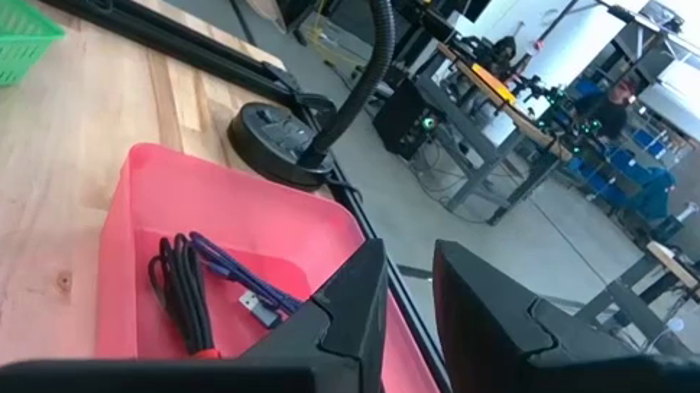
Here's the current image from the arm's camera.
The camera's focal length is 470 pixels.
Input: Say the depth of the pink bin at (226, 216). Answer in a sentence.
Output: The camera is 36.9 cm from the pink bin at (226, 216).
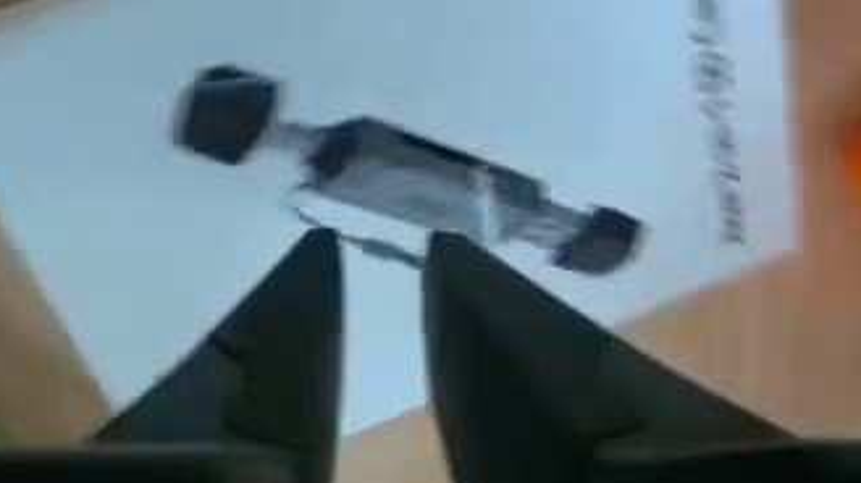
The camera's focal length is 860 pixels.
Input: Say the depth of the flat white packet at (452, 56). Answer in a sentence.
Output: The camera is 12.7 cm from the flat white packet at (452, 56).
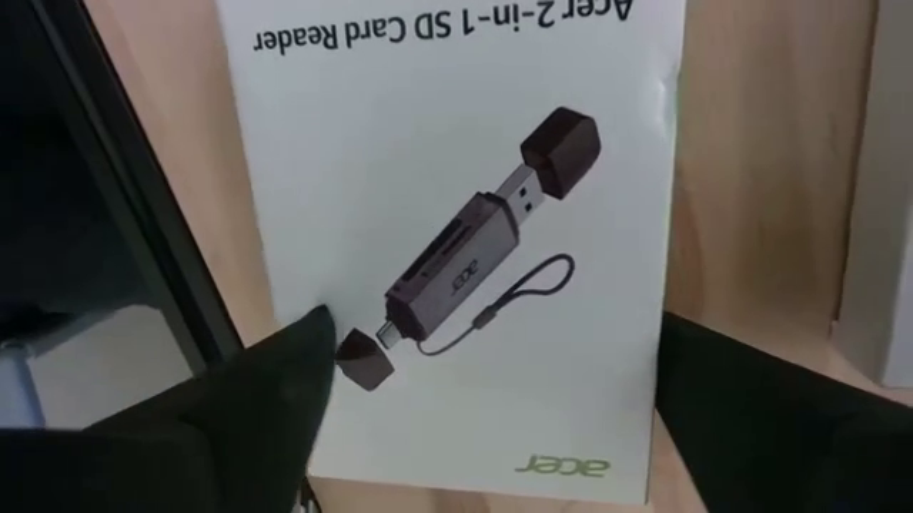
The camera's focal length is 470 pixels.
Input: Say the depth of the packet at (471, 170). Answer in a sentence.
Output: The camera is 8.4 cm from the packet.
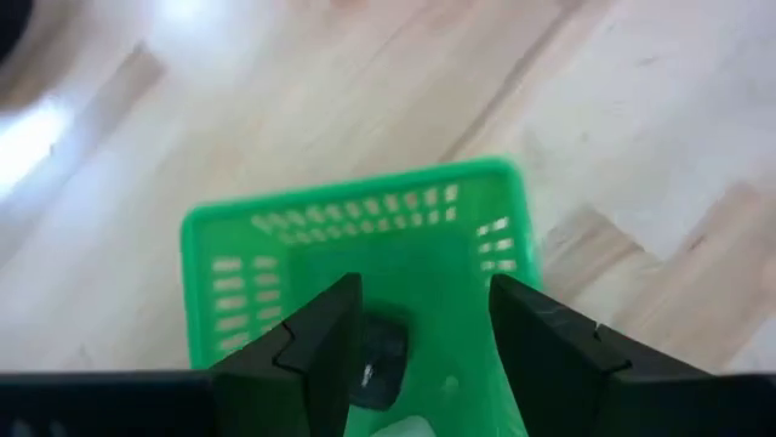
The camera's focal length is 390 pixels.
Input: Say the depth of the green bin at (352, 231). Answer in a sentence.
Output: The camera is 16.7 cm from the green bin at (352, 231).
